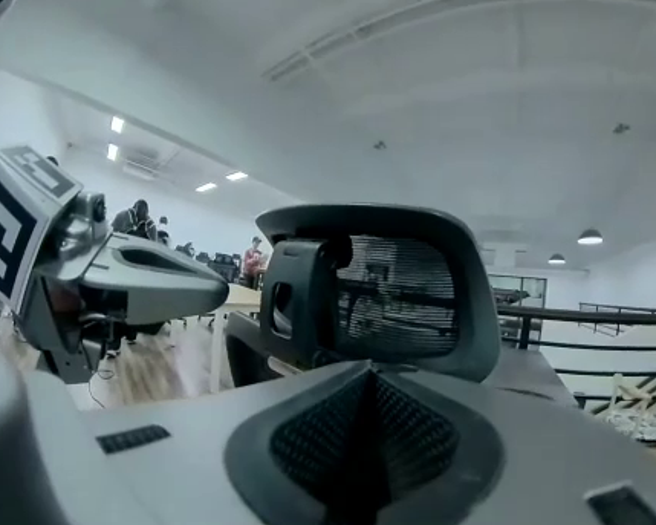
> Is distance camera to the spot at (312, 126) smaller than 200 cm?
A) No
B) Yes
A
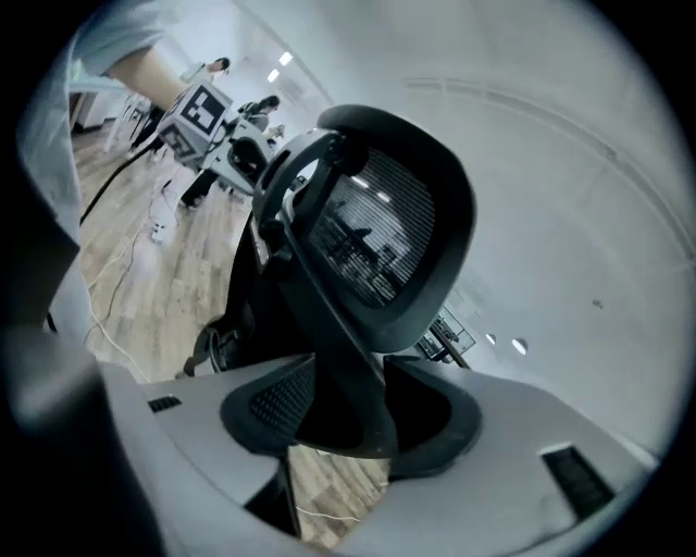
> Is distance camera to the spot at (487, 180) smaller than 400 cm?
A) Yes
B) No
A
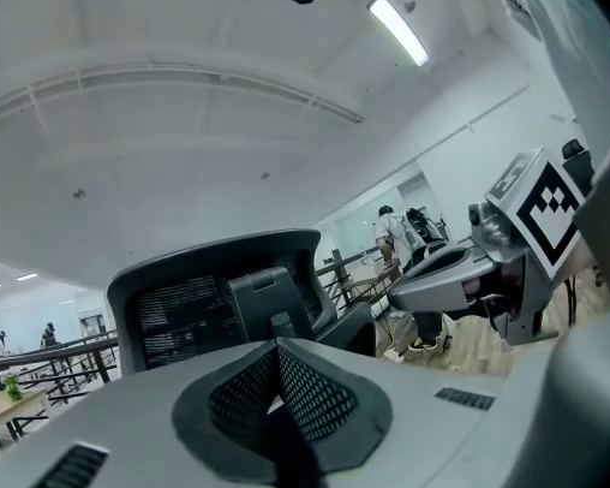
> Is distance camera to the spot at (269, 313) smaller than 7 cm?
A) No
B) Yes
A
